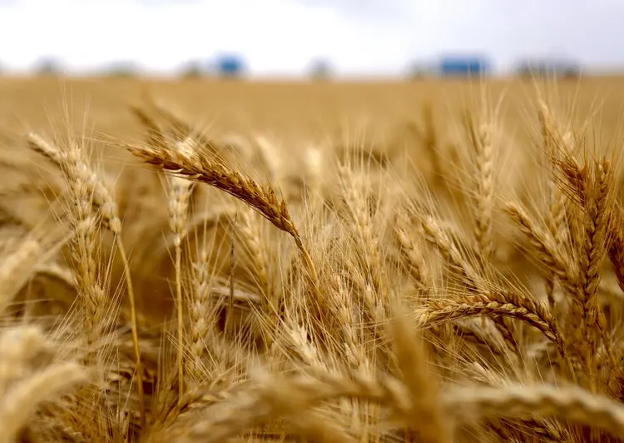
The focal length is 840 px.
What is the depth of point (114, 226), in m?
0.470
